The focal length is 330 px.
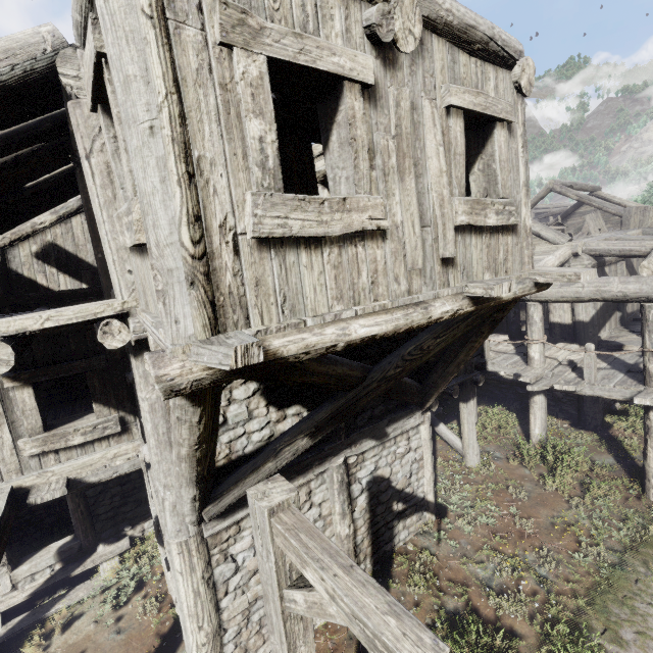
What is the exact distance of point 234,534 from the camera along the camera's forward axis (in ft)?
15.6

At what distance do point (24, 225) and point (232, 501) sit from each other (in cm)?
906

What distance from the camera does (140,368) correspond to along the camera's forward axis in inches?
154

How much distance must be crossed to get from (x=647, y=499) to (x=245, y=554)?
8756 mm

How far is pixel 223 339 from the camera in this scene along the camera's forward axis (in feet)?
7.01

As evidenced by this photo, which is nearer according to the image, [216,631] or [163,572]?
[216,631]

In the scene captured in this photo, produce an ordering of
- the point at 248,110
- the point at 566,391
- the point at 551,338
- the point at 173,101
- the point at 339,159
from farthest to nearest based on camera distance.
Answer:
the point at 551,338
the point at 566,391
the point at 339,159
the point at 248,110
the point at 173,101

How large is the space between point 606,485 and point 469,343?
591 cm

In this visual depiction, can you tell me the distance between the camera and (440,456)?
9.62 meters

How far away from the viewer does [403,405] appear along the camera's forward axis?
6.68 metres

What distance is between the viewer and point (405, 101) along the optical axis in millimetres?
3078

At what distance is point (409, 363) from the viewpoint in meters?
4.49

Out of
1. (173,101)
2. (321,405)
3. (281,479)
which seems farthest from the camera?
(321,405)

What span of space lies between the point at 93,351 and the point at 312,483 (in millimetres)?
4460

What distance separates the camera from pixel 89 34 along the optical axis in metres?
2.34

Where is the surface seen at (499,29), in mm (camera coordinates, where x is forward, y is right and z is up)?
(3863, 2046, 3519)

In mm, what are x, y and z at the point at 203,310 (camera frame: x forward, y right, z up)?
(2143, -807, 104)

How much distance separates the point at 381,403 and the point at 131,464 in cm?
489

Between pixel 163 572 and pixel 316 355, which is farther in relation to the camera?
pixel 163 572

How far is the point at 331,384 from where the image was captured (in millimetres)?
3891

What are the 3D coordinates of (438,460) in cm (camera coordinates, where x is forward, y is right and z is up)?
(930, 318, -382)

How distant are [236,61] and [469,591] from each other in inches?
325

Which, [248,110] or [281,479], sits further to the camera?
[281,479]
